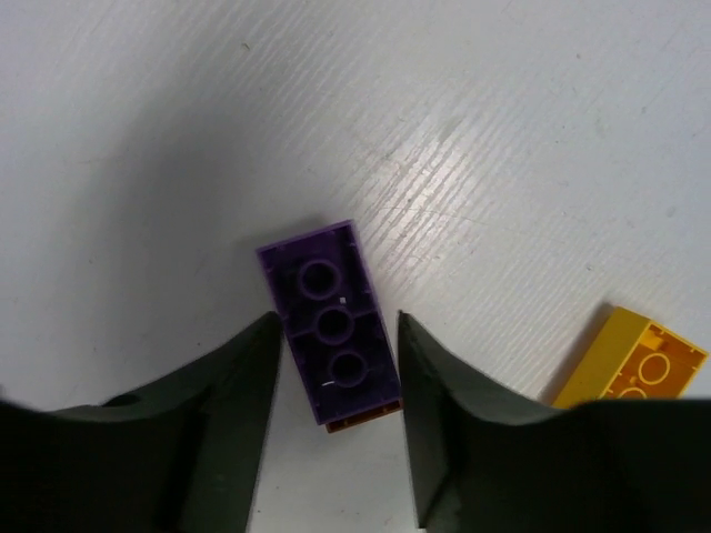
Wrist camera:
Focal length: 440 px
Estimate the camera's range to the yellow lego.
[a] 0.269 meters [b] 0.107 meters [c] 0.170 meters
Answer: c
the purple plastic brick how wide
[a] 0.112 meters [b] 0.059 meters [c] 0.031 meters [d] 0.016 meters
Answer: c
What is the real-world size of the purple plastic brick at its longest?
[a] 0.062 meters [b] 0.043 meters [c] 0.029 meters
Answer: a
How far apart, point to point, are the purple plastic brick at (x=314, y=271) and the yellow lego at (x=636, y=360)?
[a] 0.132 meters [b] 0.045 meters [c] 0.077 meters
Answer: a
